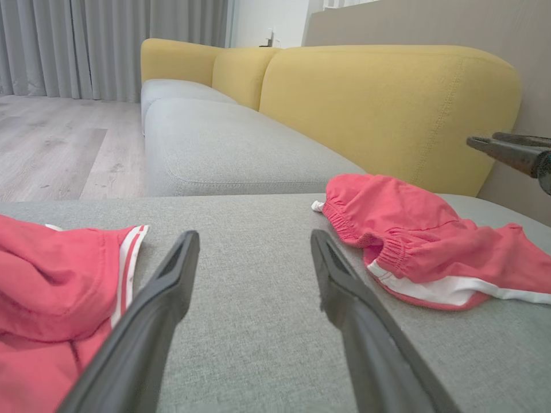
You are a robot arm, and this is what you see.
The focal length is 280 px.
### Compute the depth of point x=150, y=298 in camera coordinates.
Around 6.9 centimeters.

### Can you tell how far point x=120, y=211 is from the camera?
Around 32.0 centimeters.

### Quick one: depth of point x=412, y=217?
Around 33.2 centimeters.

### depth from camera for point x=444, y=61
Around 68.2 centimeters.

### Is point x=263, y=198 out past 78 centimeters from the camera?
No.

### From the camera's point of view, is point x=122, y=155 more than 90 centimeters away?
Yes.

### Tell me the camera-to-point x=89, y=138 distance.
Around 172.5 centimeters.

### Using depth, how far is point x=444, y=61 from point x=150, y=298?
Around 83.1 centimeters.

